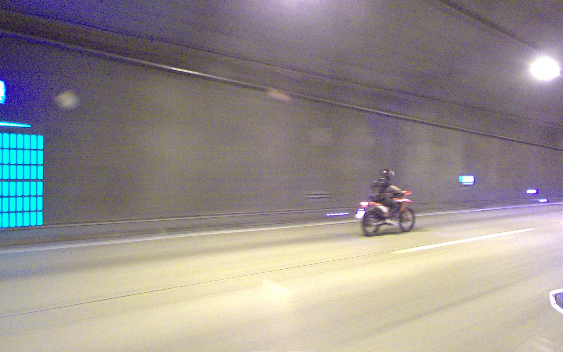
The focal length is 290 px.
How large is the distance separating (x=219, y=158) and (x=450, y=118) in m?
13.6

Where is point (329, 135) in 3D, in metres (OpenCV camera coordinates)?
(1.88, -1.66, 11.74)

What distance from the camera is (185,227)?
7.86 meters

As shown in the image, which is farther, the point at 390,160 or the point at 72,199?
the point at 390,160

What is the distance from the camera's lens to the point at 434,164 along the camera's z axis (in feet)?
50.9

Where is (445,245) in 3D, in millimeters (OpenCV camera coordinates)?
(3617, 1452, 6464)

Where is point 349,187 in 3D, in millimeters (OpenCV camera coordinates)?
(1575, 201, 6855)

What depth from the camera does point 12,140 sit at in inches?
267

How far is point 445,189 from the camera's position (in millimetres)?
16226

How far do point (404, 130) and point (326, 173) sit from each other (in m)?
5.32

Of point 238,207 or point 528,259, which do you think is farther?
point 238,207

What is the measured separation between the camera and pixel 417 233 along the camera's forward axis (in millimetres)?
8007

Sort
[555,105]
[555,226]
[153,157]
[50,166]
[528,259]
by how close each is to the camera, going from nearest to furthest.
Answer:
[528,259] < [50,166] < [153,157] < [555,226] < [555,105]

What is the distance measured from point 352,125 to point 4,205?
11.4m

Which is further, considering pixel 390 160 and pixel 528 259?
pixel 390 160

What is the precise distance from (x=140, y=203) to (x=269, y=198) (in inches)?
164

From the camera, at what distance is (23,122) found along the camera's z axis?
689 centimetres

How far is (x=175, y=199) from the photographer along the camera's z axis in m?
8.74

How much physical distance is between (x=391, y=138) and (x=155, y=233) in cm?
1089

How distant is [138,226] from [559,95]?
2085cm

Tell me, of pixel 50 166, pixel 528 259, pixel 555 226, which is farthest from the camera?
pixel 555 226

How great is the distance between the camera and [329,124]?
38.5ft

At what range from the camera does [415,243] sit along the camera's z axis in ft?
22.2
